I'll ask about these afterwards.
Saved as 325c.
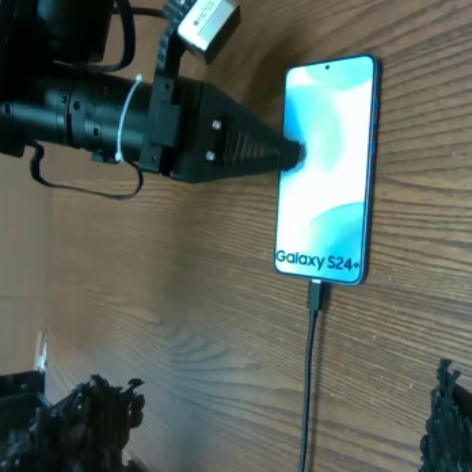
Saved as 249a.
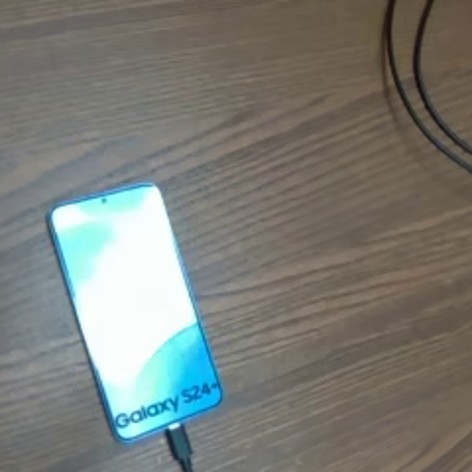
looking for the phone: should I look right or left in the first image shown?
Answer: right
